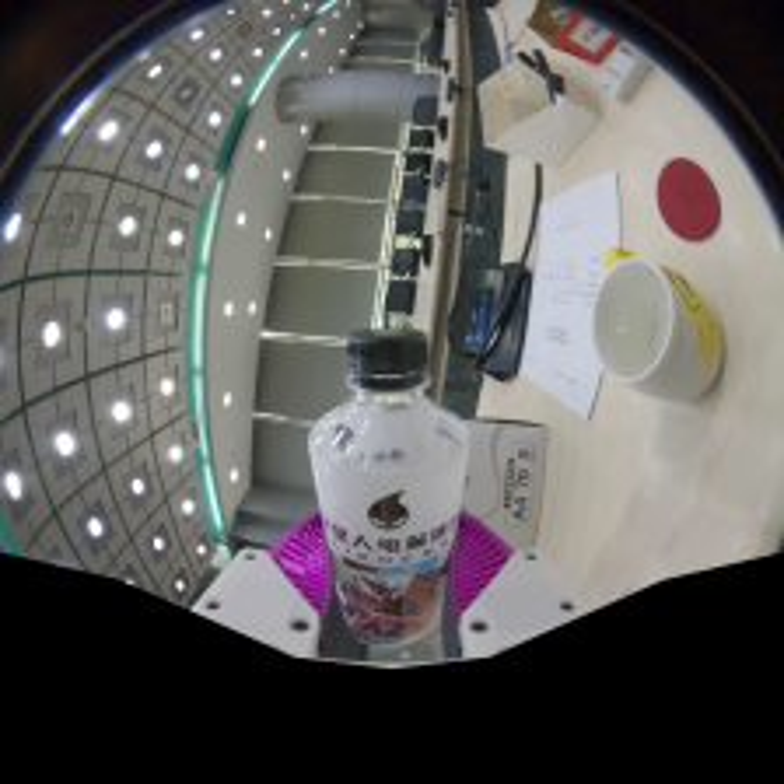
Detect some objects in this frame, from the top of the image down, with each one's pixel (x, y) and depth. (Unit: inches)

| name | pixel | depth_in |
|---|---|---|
| white paper sheet | [579, 225] | 11.5 |
| black power adapter | [502, 358] | 19.6 |
| white paper box | [505, 481] | 13.6 |

